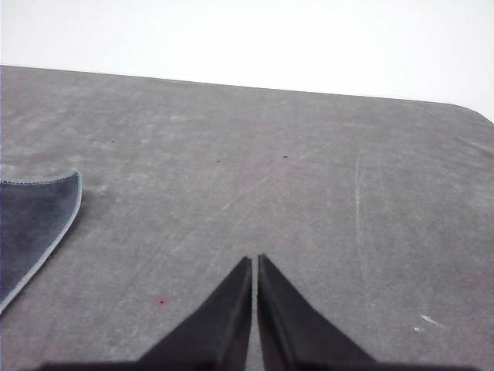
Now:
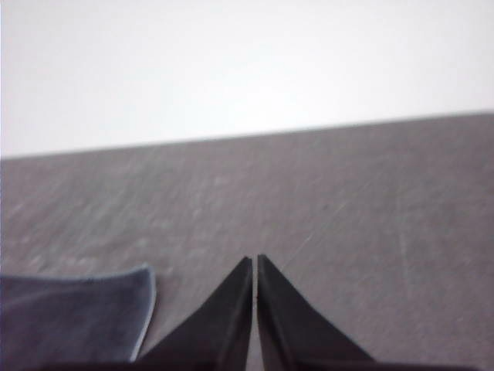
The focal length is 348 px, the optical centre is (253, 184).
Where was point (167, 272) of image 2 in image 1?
[99, 189]
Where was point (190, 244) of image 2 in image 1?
[131, 167]
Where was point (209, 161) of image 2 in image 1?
[167, 99]
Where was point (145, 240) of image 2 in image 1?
[79, 157]
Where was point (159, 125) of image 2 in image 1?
[117, 55]
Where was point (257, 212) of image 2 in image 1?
[212, 150]
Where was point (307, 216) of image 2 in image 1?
[265, 161]
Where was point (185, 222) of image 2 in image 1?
[130, 147]
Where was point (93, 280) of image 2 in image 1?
[9, 185]
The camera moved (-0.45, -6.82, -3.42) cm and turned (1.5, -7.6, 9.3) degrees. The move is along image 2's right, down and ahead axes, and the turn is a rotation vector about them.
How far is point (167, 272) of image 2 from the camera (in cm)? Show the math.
Same point in image 1: (99, 189)
Lens distortion: small
Without the rotation = (99, 189) rotated by (-1.5, 7.6, -9.3) degrees = (154, 218)
Shift in y = 218 - 272 = -54 px
Pixels from centre = 218 - 184 = 34 px
Depth = (focal length × move down - pixels from centre × move ahead) / shift = (348 × (-6.82) - 34 × (-3.42)) / (-54) = (-2373.36 - (-116.28)) / (-54) = -2257.08 / (-54) = 41.8 cm
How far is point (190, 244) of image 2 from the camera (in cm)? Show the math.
Same point in image 1: (131, 167)
Lens distortion: small
Without the rotation = (131, 167) rotated by (-1.5, 7.6, -9.3) degrees = (180, 192)
Shift in y = 192 - 244 = -52 px
Pixels from centre = 192 - 184 = 8 px
Depth = (focal length × move down - pixels from centre × move ahead) / shift = (348 × (-6.82) - 8 × (-3.42)) / (-52) = (-2373.36 - (-27.36)) / (-52) = -2346 / (-52) = 45.1 cm
